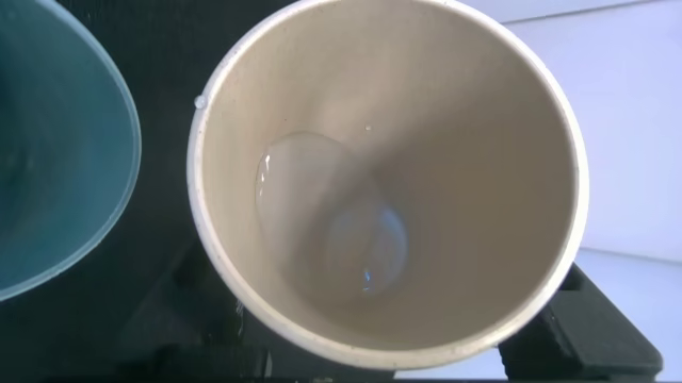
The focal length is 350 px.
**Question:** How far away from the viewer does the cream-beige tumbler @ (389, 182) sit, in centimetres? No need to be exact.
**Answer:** ~13 cm.

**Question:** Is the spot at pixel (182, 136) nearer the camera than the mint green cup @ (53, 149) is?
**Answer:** No.

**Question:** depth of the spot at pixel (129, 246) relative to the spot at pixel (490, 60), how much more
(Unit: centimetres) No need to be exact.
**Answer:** ~12 cm.

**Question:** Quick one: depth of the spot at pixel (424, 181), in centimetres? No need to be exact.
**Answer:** ~12 cm.

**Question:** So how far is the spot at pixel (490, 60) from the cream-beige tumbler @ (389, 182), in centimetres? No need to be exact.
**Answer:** ~6 cm.

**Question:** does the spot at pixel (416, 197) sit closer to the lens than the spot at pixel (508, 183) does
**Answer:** No.

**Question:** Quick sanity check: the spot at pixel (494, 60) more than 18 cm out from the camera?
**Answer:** No.

